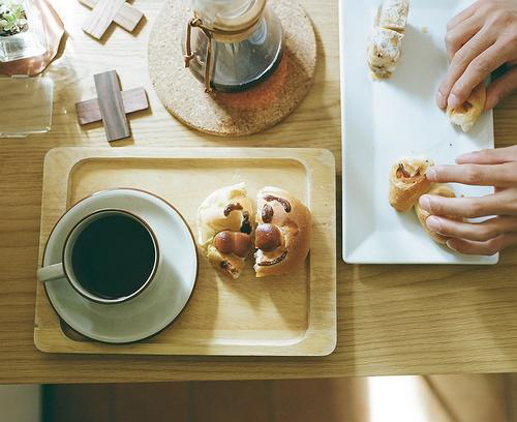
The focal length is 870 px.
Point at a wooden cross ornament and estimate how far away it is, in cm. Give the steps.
Location: (112, 106)
Edges: (80, 123), (143, 88)
Apparent span = √((143 - 80)² + (123 - 88)²) = 72 px
Real span ≈ 7.3 cm
Depth = focal length · real span / apparent span = 870 · 7.3 / 72 = 88.2 cm
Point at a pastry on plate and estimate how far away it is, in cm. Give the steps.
Location: (226, 229)
Edges: (225, 274), (227, 186)
Apparent span = √((227 - 225)² + (274 - 186)²) = 88 px
Real span ≈ 8.3 cm
Depth = focal length · real span / apparent span = 870 · 8.3 / 88 = 82.1 cm
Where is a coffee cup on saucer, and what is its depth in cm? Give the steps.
Location: (108, 257)
Edges: (37, 277), (157, 242)
Apparent span = √((157 - 37)² + (277 - 242)²) = 125 px
Real span ≈ 11.2 cm
Depth = focal length · real span / apparent span = 870 · 11.2 / 125 = 78.0 cm
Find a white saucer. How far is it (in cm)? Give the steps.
Location: (153, 297)
Edges: (87, 336), (170, 206)
Apparent span = √((170 - 87)² + (336 - 206)²) = 154 px
Real span ≈ 14.5 cm
Depth = focal length · real span / apparent span = 870 · 14.5 / 154 = 81.9 cm
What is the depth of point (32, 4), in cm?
89.2
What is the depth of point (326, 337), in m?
0.83
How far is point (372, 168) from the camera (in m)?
0.87
